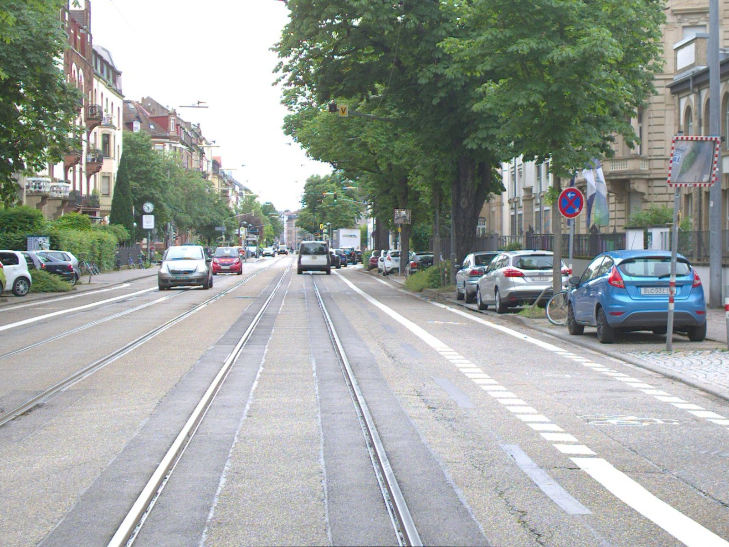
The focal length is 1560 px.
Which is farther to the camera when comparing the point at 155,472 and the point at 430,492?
the point at 155,472

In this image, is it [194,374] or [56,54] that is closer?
[194,374]

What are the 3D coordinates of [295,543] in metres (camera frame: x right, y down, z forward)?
(-0.35, 1.36, 7.92)

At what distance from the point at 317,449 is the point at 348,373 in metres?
6.71

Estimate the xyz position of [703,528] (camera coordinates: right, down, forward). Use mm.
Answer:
(1859, 1392, 8572)

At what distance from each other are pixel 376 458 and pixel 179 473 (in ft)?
4.96

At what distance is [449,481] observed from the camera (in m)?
10.0

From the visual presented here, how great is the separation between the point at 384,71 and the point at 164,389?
38618 millimetres

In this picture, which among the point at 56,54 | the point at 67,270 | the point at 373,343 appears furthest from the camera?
the point at 67,270

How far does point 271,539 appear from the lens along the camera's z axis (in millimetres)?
8012

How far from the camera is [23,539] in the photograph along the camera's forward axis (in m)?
7.94

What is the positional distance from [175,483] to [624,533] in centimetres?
312

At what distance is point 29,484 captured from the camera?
31.8ft

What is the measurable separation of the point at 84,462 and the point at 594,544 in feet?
13.5

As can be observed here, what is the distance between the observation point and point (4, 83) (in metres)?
48.9

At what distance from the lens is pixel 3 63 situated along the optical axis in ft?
156

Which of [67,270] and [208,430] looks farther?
[67,270]

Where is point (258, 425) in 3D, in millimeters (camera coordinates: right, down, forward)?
(-878, 1252, 12956)

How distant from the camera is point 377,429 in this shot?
13.0 metres

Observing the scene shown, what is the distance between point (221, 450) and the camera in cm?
1135

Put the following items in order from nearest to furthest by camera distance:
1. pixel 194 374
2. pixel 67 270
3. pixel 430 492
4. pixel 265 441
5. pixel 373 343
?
pixel 430 492 < pixel 265 441 < pixel 194 374 < pixel 373 343 < pixel 67 270

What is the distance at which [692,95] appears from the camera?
63.4 m

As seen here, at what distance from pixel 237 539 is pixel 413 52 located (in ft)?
148
